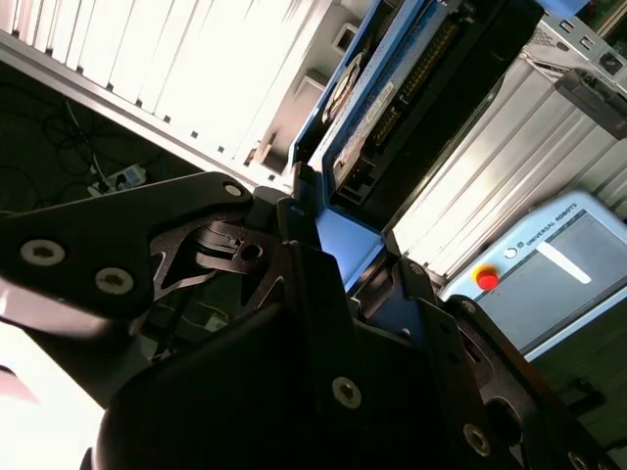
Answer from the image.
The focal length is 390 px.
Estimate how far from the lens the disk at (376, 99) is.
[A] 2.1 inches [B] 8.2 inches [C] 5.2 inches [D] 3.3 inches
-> C
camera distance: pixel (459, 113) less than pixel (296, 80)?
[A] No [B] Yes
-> B
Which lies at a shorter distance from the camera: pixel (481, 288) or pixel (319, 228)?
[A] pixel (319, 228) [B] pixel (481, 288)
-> A
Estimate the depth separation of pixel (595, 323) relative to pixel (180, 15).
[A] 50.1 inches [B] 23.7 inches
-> A
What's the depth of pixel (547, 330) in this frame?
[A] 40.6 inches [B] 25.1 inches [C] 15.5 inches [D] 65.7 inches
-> B
